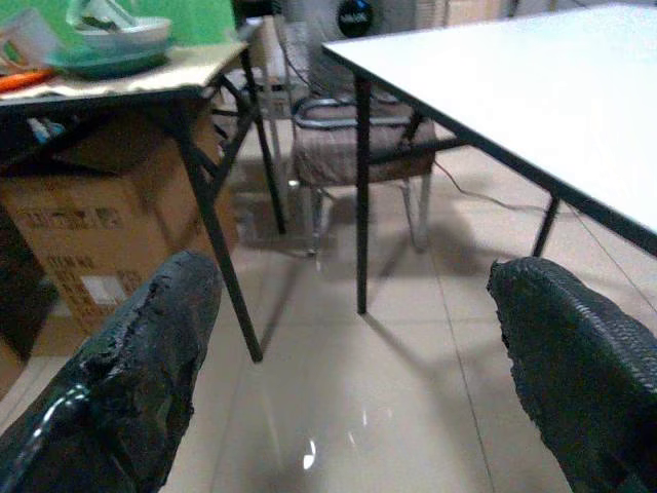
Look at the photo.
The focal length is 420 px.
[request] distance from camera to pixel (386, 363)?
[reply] 95.4 cm
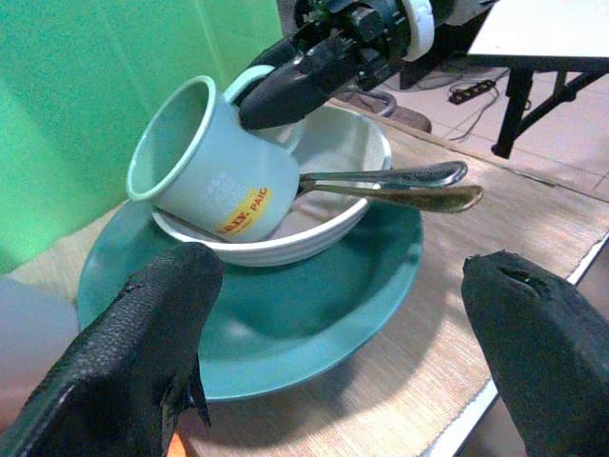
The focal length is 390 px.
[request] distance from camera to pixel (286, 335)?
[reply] 21.6 cm
